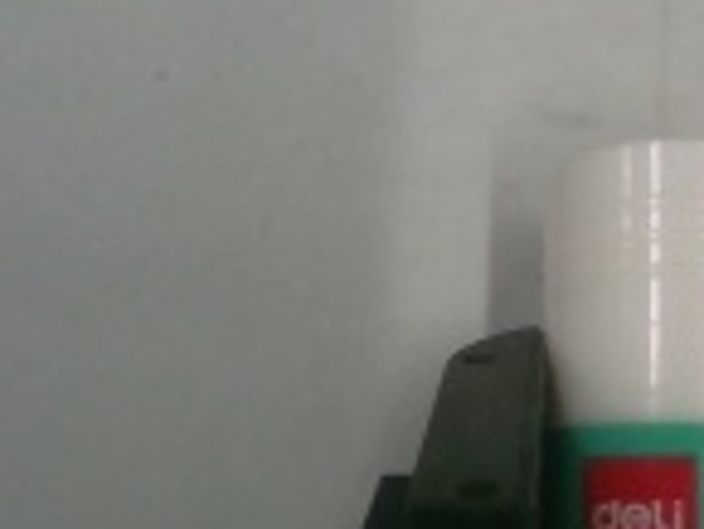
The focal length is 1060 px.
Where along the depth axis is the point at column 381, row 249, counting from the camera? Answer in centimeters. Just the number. 11.8
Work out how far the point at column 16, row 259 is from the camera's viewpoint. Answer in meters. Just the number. 0.121
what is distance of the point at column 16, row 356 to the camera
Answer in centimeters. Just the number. 11.8
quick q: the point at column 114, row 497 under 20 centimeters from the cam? yes
